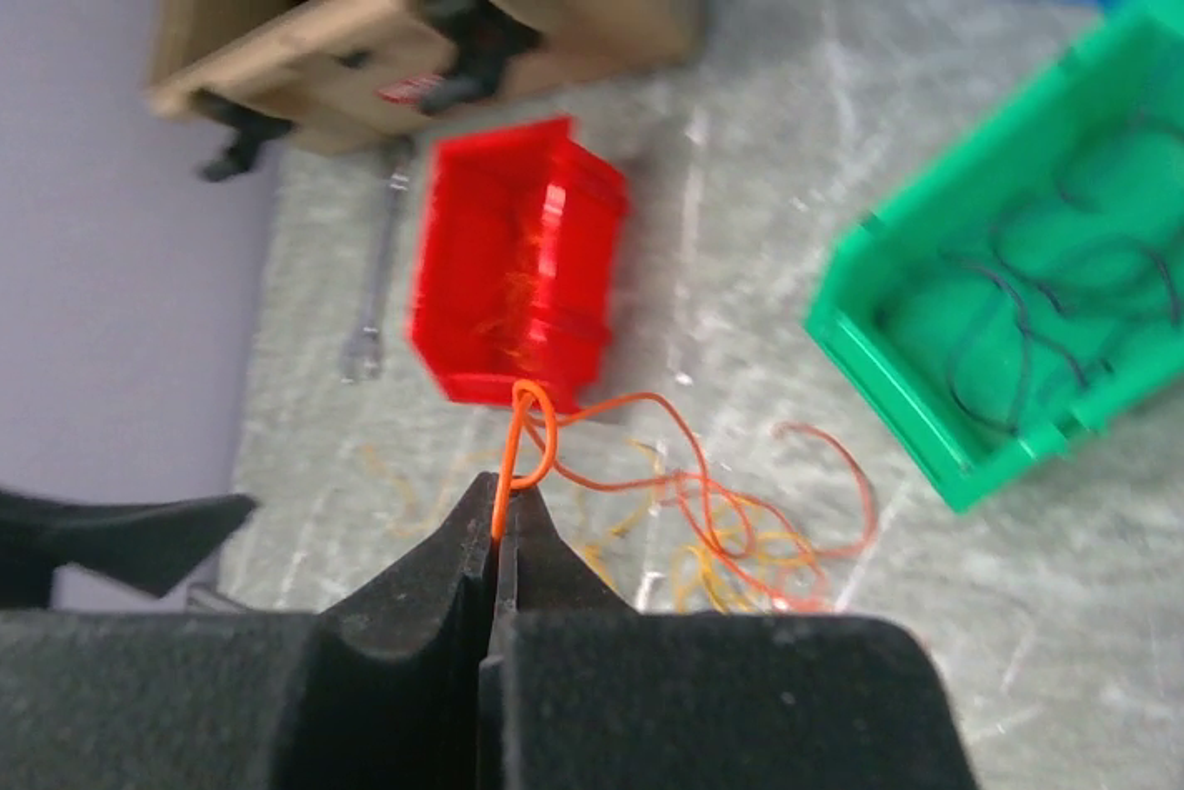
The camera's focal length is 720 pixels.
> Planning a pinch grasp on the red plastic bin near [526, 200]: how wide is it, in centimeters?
13.2
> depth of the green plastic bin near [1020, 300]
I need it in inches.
13.3
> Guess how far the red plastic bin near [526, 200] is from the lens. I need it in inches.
21.6
